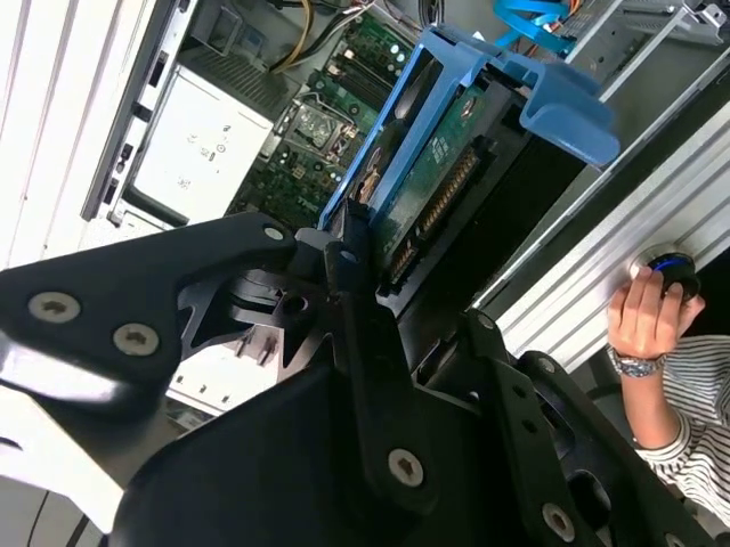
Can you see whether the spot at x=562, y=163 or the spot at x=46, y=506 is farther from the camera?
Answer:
The spot at x=46, y=506
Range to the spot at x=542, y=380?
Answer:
113 mm
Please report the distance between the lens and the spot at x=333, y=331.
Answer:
91 mm
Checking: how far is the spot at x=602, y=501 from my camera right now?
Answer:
91 mm
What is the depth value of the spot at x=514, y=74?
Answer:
110 mm
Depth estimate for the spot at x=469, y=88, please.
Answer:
123 mm
